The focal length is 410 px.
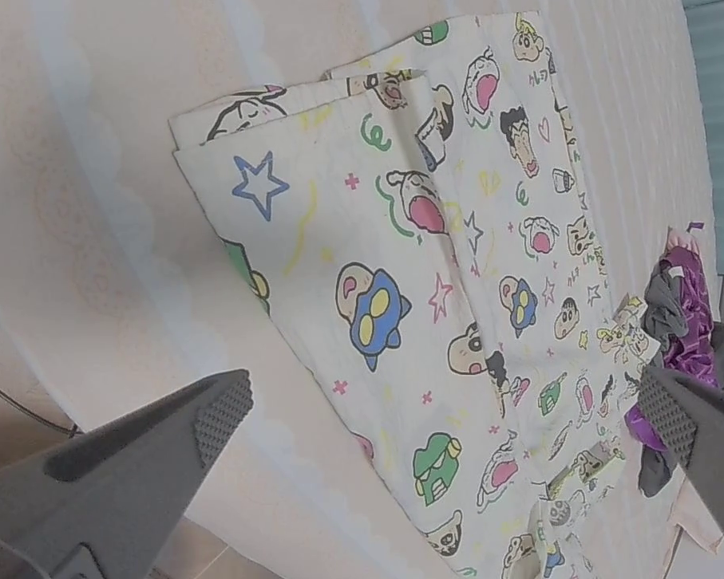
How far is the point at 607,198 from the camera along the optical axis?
1.394ft

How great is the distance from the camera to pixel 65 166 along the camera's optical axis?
129 millimetres

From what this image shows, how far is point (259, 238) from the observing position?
16.9 centimetres

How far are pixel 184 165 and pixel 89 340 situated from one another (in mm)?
74

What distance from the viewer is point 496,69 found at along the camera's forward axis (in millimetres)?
260

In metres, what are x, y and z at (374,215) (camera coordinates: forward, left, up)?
(0.202, -0.006, 0.036)

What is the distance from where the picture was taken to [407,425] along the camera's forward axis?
240mm

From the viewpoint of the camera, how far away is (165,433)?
0.07 meters

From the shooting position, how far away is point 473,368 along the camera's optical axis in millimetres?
270

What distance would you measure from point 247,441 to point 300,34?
0.19 meters

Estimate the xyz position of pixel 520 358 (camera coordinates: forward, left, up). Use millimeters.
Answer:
(322, -123, -59)

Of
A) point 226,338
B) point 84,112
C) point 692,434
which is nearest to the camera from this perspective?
point 692,434

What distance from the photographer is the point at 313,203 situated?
180 mm

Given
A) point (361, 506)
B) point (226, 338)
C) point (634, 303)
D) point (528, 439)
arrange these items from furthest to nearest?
point (634, 303) → point (528, 439) → point (361, 506) → point (226, 338)

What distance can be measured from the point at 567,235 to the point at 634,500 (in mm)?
669

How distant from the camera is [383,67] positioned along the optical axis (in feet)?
0.65

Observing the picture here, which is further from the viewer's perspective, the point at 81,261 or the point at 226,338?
the point at 226,338

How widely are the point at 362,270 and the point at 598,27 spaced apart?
455 mm

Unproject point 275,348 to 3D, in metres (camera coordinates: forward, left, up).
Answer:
(0.189, 0.038, -0.027)

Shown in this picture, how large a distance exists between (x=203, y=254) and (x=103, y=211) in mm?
41

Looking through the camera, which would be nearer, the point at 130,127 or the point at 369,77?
the point at 130,127

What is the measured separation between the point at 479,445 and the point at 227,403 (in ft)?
0.77
